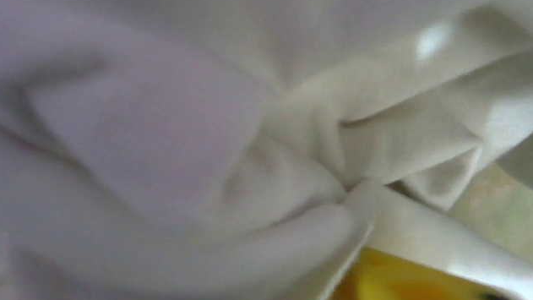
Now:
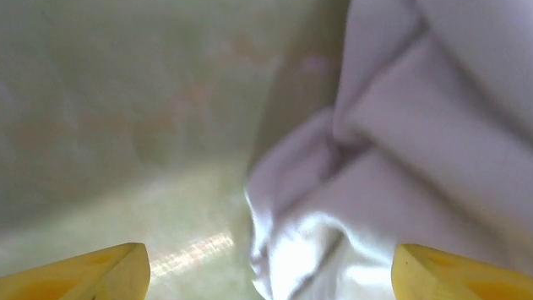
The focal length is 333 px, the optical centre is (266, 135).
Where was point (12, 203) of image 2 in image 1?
out of view
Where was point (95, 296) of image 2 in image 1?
on the gripper
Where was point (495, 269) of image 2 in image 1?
on the gripper
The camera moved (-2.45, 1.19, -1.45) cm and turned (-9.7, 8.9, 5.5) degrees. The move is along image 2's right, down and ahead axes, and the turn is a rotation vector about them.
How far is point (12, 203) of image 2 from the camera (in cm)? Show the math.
Match in image 1: out of view, so can't triangulate
Depth by eye ≈ 11.4 cm
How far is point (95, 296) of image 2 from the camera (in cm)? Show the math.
Match in image 1: it moves with the camera, so can't triangulate
Depth by eye ≈ 6.7 cm
